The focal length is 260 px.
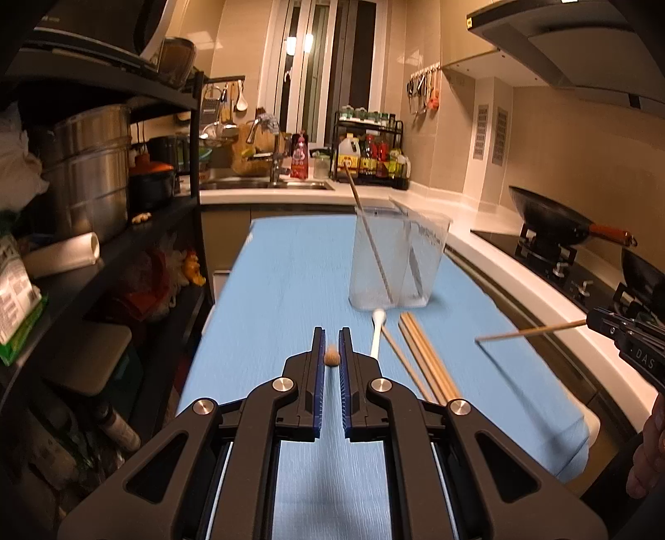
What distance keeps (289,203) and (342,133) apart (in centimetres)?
67.2

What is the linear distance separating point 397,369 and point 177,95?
2.773 ft

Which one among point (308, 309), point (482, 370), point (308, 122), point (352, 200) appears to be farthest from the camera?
point (308, 122)

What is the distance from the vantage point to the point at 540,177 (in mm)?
795

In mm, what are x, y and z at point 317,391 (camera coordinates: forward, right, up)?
(81, -5, -42)

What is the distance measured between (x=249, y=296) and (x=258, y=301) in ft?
0.073

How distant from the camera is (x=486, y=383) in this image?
10.42 inches

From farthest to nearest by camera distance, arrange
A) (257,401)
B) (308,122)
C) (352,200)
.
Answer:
1. (308,122)
2. (352,200)
3. (257,401)

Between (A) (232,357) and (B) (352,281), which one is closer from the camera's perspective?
(A) (232,357)

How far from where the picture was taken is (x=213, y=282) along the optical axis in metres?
1.046

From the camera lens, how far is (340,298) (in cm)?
42.8

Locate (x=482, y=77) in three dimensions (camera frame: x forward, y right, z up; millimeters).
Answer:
(838, 749, 959)

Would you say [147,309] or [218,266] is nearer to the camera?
[147,309]

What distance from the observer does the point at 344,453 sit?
0.625ft

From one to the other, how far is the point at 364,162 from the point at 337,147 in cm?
17.6

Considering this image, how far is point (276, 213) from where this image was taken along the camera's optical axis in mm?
982

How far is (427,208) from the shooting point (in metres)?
0.940

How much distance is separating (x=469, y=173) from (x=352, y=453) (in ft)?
4.335

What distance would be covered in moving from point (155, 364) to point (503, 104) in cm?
173.3

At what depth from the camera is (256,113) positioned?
125.7 cm

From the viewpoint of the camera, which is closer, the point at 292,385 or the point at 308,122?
the point at 292,385

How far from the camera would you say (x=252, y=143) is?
108.7 cm

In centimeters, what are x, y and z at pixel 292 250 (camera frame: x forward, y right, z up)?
(58.9, -9.1, 4.6)
